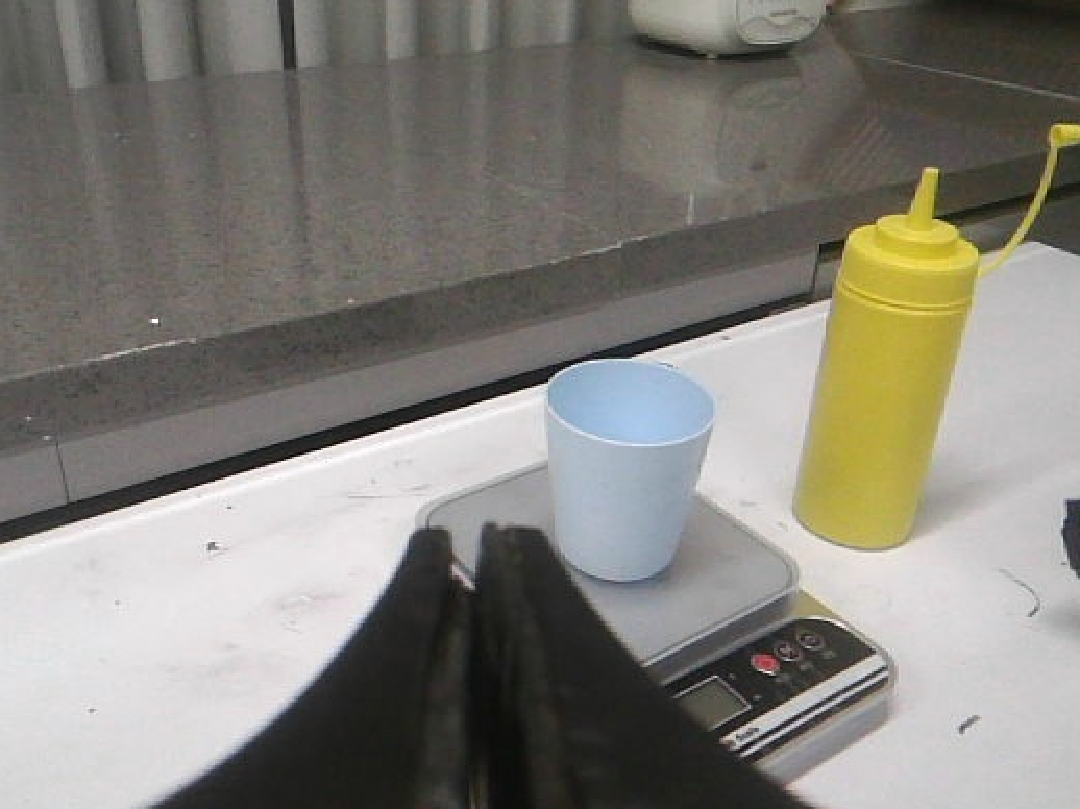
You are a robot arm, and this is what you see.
Prompt: If the bottle at pixel (905, 284) and the cup at pixel (628, 420) swapped places, which one would move rightward in the picture, the bottle at pixel (905, 284) or the cup at pixel (628, 420)?
Response: the cup

Prompt: Moving leftward in the image from the cup at pixel (628, 420), is the gripper heading toward or away from the bottle at pixel (905, 284)?
Response: away from

